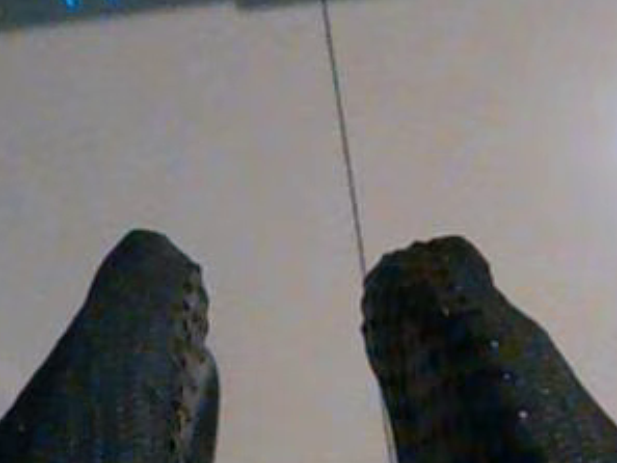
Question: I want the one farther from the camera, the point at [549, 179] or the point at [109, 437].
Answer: the point at [549, 179]

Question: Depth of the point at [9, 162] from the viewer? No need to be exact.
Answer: 62cm

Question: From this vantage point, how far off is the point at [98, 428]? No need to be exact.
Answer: 6cm

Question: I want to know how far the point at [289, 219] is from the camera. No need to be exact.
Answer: 64cm

